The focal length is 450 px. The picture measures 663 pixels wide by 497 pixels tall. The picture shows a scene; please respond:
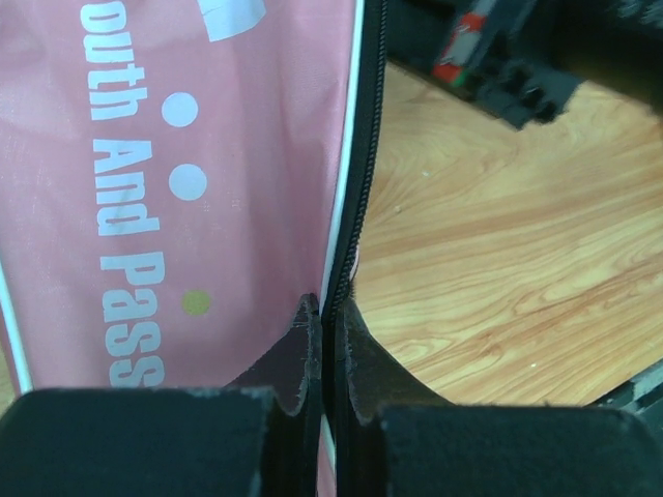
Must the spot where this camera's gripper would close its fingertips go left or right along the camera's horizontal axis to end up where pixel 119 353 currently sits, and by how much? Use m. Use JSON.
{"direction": "left", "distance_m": 0.077}

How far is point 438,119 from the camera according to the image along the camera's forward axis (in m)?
0.242

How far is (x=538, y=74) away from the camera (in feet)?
0.476

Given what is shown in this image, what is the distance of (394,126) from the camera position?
0.750 feet

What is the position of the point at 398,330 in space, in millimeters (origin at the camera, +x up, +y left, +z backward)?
(-41, -33, -220)

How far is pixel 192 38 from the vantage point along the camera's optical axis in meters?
0.175

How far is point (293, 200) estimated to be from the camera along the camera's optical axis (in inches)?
6.65

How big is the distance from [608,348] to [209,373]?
0.844 feet

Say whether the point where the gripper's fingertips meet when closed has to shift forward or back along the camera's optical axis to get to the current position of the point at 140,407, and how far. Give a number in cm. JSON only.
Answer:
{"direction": "back", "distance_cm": 11.7}

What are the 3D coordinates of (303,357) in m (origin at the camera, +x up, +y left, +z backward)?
(-0.023, 0.006, -0.093)

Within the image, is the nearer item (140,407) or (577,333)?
(140,407)

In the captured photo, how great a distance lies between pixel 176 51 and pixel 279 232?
0.081 m

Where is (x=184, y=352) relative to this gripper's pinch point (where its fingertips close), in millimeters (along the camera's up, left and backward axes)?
(-21, 55, -22)

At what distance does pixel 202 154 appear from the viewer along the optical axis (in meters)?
0.175

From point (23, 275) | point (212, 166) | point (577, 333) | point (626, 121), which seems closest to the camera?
point (23, 275)

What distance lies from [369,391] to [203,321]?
0.370 feet

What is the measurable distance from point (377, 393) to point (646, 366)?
1.051 feet

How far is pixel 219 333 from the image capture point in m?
0.174

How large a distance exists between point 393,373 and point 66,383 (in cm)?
12.6

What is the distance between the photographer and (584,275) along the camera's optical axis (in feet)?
0.935

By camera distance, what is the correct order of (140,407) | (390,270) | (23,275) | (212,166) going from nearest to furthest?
1. (140,407)
2. (23,275)
3. (212,166)
4. (390,270)

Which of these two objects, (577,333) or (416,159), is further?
(577,333)

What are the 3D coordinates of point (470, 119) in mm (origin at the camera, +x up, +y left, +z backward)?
(73, -79, -253)

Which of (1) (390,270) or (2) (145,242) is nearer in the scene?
(2) (145,242)

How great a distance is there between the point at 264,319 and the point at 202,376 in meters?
0.032

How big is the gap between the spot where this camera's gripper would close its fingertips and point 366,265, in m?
0.069

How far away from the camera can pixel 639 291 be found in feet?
1.016
